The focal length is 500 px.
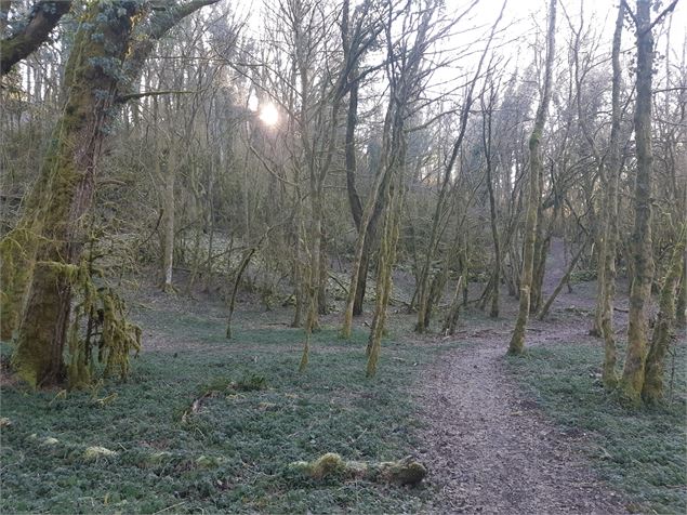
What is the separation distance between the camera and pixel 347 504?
4367 millimetres

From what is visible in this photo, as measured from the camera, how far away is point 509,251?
24.5 metres

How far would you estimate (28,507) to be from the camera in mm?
3928

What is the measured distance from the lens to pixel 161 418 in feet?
20.2

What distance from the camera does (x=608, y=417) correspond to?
22.0 ft

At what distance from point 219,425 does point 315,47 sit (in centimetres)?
1208

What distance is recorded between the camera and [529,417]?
7199mm

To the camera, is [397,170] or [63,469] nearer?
[63,469]

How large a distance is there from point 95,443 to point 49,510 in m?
1.48

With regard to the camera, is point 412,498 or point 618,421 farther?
point 618,421

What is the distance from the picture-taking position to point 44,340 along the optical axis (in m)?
7.07

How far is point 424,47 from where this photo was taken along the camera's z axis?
10156mm

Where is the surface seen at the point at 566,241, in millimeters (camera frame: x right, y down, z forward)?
(12290, -865, 27391)

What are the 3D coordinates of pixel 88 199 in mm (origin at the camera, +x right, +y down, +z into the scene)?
(-3795, -860, 7383)

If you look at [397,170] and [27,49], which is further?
[397,170]

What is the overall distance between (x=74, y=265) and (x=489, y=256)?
26.2 m

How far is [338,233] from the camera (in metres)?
25.0

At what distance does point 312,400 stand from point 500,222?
74.3 feet

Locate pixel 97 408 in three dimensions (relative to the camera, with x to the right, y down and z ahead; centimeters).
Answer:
(-316, 194, 639)

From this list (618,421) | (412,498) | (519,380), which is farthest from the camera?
(519,380)

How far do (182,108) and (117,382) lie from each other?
14858 mm

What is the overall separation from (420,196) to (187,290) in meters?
15.6

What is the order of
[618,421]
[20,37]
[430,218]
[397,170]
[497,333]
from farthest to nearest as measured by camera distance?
[430,218]
[497,333]
[397,170]
[20,37]
[618,421]
